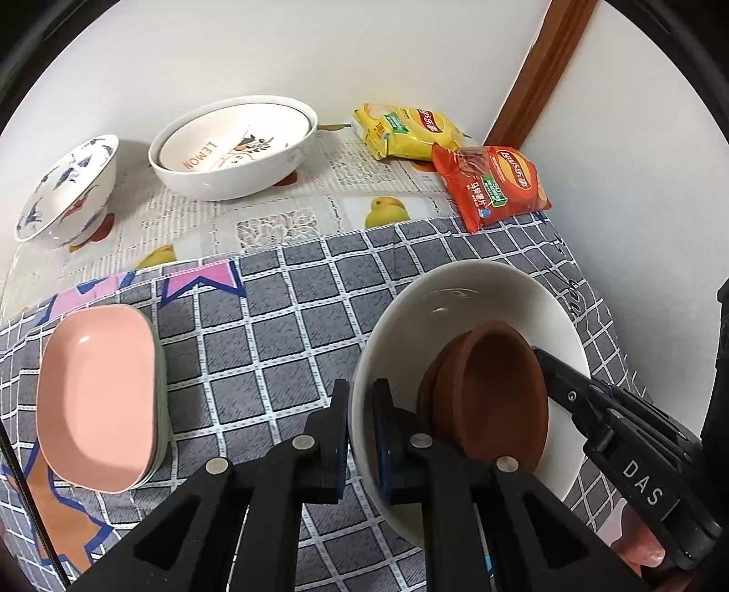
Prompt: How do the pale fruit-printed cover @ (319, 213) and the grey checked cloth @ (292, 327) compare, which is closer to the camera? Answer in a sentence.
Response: Comparing the pale fruit-printed cover @ (319, 213) with the grey checked cloth @ (292, 327), the nearer to the camera is the grey checked cloth.

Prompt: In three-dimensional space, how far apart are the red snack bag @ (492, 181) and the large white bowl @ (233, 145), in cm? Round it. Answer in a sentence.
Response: The segment joining the red snack bag @ (492, 181) and the large white bowl @ (233, 145) has a length of 34 cm.

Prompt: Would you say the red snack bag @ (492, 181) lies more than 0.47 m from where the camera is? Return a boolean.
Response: false

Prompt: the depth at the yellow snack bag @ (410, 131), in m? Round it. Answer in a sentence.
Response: In this image, the depth of the yellow snack bag @ (410, 131) is roughly 0.31 m.

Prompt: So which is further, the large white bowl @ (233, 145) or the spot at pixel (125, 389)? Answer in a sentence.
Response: Of the large white bowl @ (233, 145) and the spot at pixel (125, 389), the one farther from the camera is the large white bowl @ (233, 145).

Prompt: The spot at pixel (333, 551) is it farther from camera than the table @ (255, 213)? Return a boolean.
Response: false

